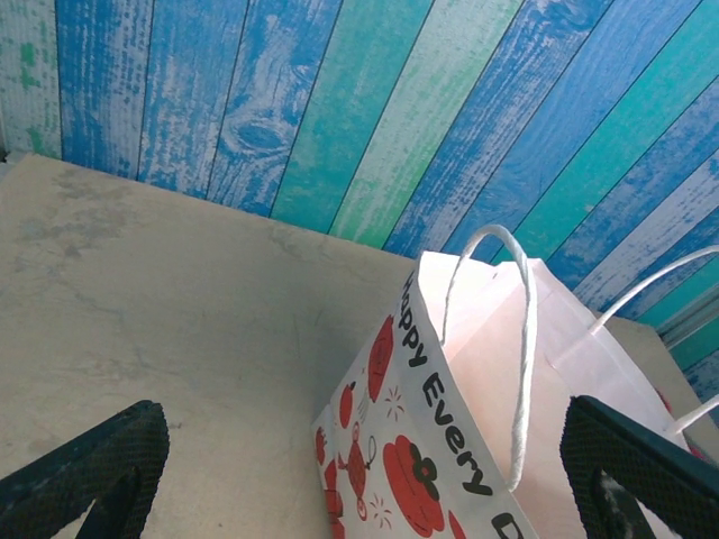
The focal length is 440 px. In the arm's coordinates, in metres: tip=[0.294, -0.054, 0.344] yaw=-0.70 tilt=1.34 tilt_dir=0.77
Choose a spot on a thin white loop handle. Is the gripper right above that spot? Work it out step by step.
Thin white loop handle: pixel (520, 426)
Where the gripper would land: below the image
Error right in the image ≈ 0.091 m
Error up in the image ≈ 0.043 m
Image right, in the arm's axes = (cos(yaw), sin(yaw)) = (cos(-0.70), sin(-0.70)) = (0.765, -0.644)
Image up, in the arm's axes = (-sin(yaw), cos(yaw)) = (0.644, 0.765)
Move = error right * image right + error up * image up = 0.091 * (0.765, -0.644) + 0.043 * (0.644, 0.765) = (0.097, -0.026) m
New position = tip + move = (0.294, -0.054) + (0.097, -0.026) = (0.391, -0.080) m
Length of the move = sqrt(0.097^2 + (-0.026)^2) = 0.100 m
Lined up (within 0.02 m)? 0.100 >= 0.02, so no
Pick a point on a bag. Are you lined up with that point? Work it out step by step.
Bag: pixel (418, 449)
Where the gripper would land: below the image
Error right in the image ≈ 0.085 m
Error up in the image ≈ 0.067 m
Image right, in the arm's axes = (cos(yaw), sin(yaw)) = (cos(-0.70), sin(-0.70)) = (0.765, -0.644)
Image up, in the arm's axes = (-sin(yaw), cos(yaw)) = (0.644, 0.765)
Move = error right * image right + error up * image up = 0.085 * (0.765, -0.644) + 0.067 * (0.644, 0.765) = (0.108, -0.003) m
New position = tip + move = (0.294, -0.054) + (0.108, -0.003) = (0.402, -0.057) m
Length of the move = sqrt(0.108^2 + (-0.003)^2) = 0.108 m
Lined up (within 0.02 m)? 0.108 >= 0.02, so no
